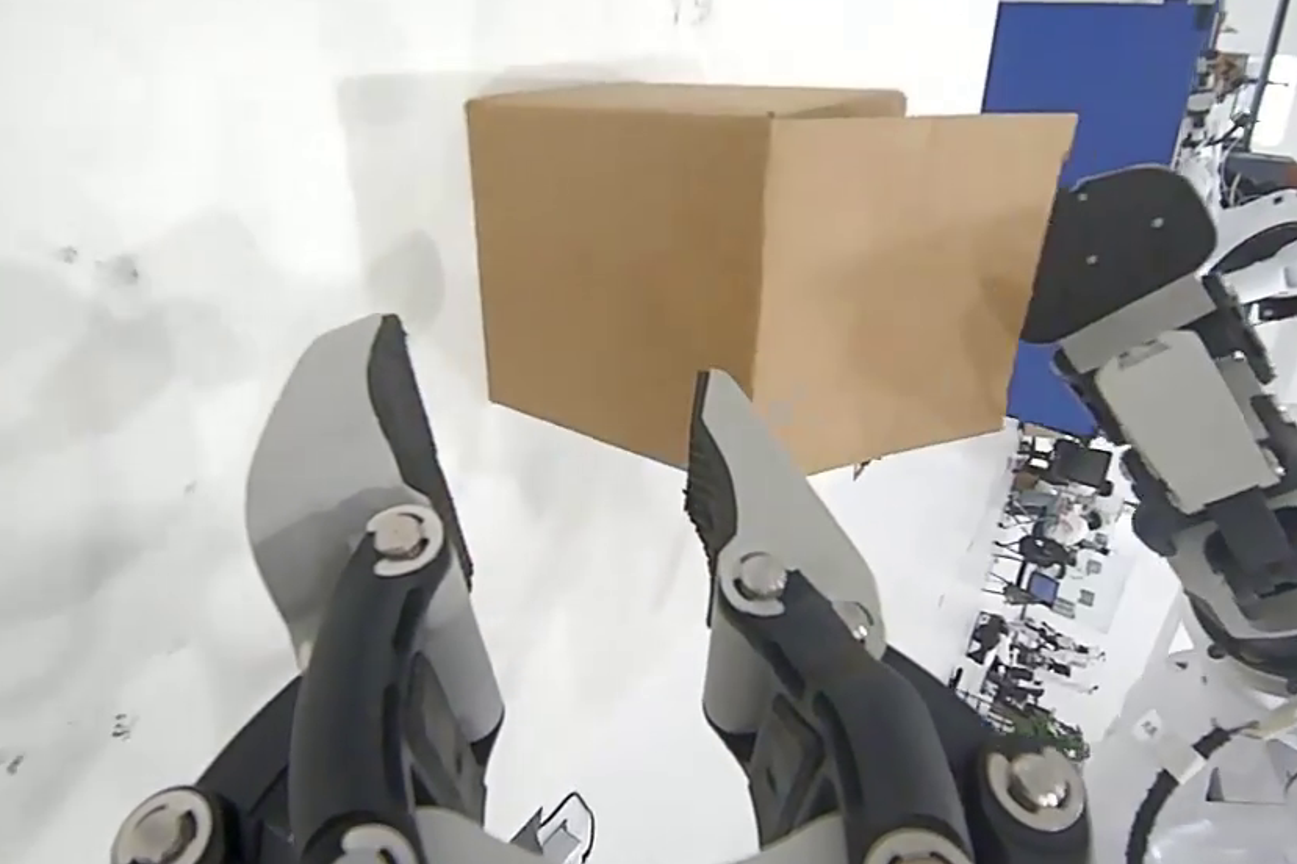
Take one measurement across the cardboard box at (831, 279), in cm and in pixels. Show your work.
Physical span ≈ 13.6 cm
Edge pixels: (479, 270), (1028, 285)
Span in pixels = √((1028 − 479)² + (285 − 270)²) = 549 px
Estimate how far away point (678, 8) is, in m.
0.232
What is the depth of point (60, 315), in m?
0.117
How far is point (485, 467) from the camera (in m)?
0.215
